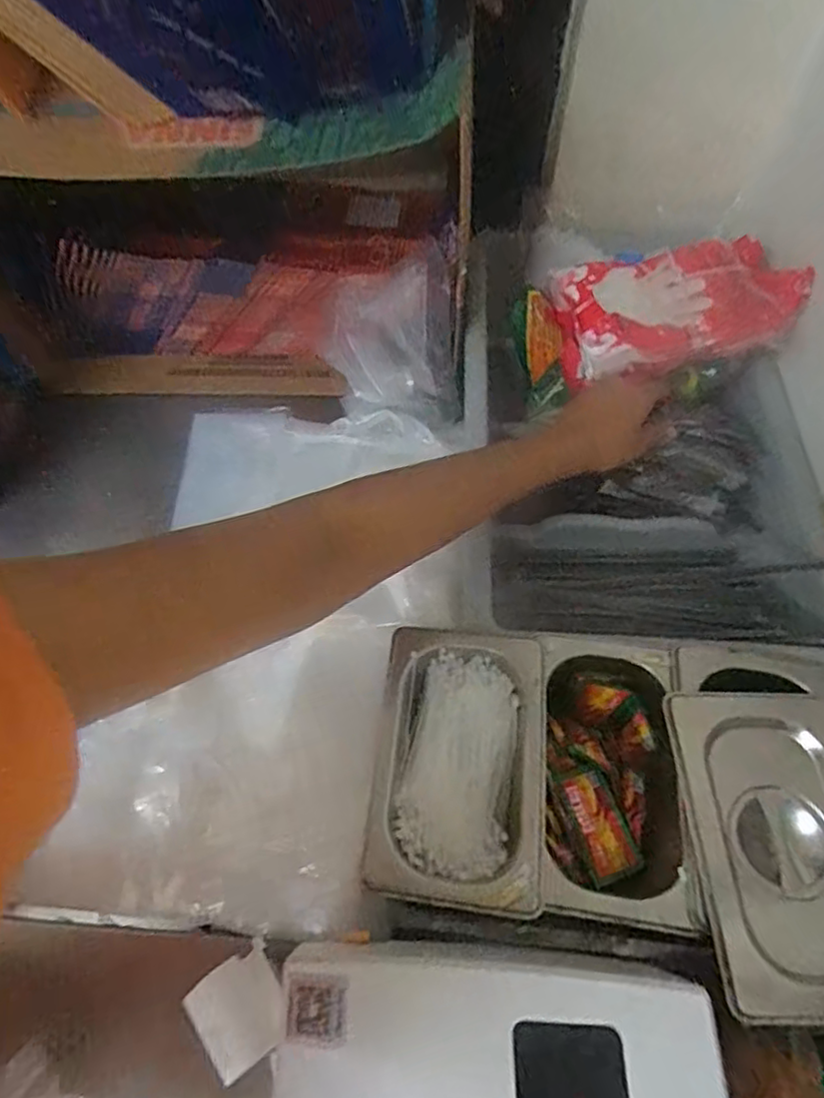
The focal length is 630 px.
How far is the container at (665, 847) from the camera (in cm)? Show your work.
Edges: (626, 643), (625, 926)
Real size ≈ 19.8 cm
Apparent size = √((626 - 625)² + (926 - 643)²) = 283 px
Distance from the camera = focal length × real size / apparent size = 630 × 19.8 / 283 = 44.1 cm
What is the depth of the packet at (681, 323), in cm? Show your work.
Edges: (559, 329), (814, 278)
Real size ≈ 24.7 cm
Apparent size = √((814 - 559)² + (329 - 278)²) = 260 px
Distance from the camera = focal length × real size / apparent size = 630 × 24.7 / 260 = 59.9 cm
